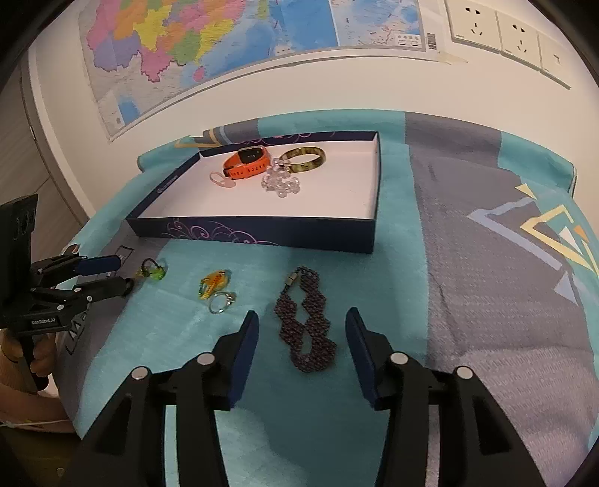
Prompt: Need depth of pixel [410, 198] from the camera. [centimetres]
Response: 19.8 centimeters

Prompt: camera to pixel [108, 268] distance pls
[centimetres]
Response: 18.9 centimeters

Prompt: what is distance of pixel [456, 359] to the camera
[centimetres]
Response: 9.7 centimeters

Prompt: Find the distance between pixel [174, 351] and the camera. [centimetres]
Response: 13.7 centimeters

Prompt: How far away from the viewer does pixel [335, 232] sit, in centimetres?
Response: 15.6 centimeters

Prompt: So how far away from us is pixel [228, 109] in this picture, in centimetres?
Response: 37.1 centimeters

Prompt: Guess how far pixel [212, 341] is from the lens. [centimetres]
Response: 13.9 centimeters

